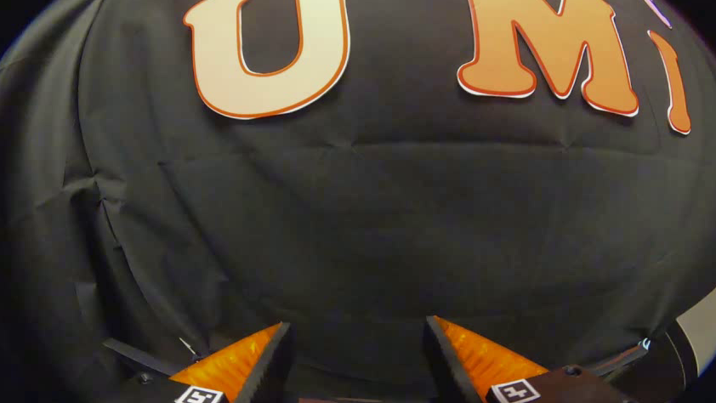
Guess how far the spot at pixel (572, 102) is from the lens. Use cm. Estimated at 32.1 cm.
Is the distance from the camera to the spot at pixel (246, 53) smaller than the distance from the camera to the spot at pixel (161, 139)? Yep.
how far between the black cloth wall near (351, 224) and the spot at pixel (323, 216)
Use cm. They're about 5.0 cm apart.
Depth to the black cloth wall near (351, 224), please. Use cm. Looks like 45.8 cm.
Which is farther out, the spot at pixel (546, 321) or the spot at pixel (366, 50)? It would be the spot at pixel (546, 321).
